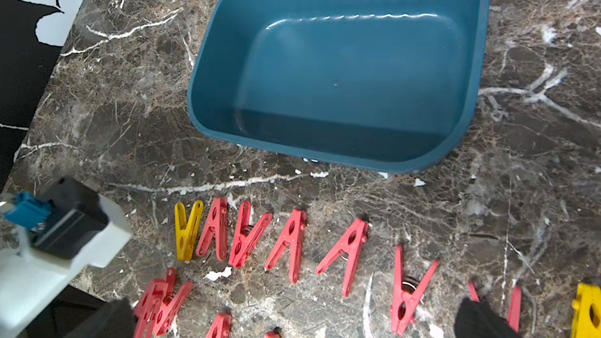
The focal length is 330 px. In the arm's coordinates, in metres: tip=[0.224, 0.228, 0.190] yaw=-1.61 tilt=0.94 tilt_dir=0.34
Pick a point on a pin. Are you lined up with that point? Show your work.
Pin: at (592, 326)
Going straight down, the gripper lands at: (400, 288)
Error right in the picture ~ 0.106 m
Error up in the picture ~ -0.015 m
Picture right, in the arm's axes = (cos(yaw), sin(yaw)) = (cos(-1.61), sin(-1.61)) = (-0.039, -0.999)
Picture up, in the arm's axes = (-sin(yaw), cos(yaw)) = (0.999, -0.039)
Move = error right * picture right + error up * picture up = 0.106 * (-0.039, -0.999) + (-0.015) * (0.999, -0.039) = (-0.019, -0.105) m
Goal = tip + move = (0.224, 0.228) + (-0.019, -0.105) = (0.205, 0.123) m
Distance to move = sqrt((-0.019)**2 + (-0.105)**2) = 0.107 m
Lined up (within 0.02 m)? 0.107 >= 0.02, so no
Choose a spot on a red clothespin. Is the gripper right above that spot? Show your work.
Red clothespin: at (353, 238)
Going straight down, the gripper lands at: (400, 288)
Error right in the picture ~ -0.034 m
Error up in the picture ~ 0.034 m
Picture right, in the arm's axes = (cos(yaw), sin(yaw)) = (cos(-1.61), sin(-1.61)) = (-0.039, -0.999)
Picture up, in the arm's axes = (-sin(yaw), cos(yaw)) = (0.999, -0.039)
Move = error right * picture right + error up * picture up = -0.034 * (-0.039, -0.999) + 0.034 * (0.999, -0.039) = (0.035, 0.033) m
Goal = tip + move = (0.224, 0.228) + (0.035, 0.033) = (0.259, 0.261) m
Distance to move = sqrt(0.035**2 + 0.033**2) = 0.048 m
Lined up (within 0.02 m)? 0.048 >= 0.02, so no
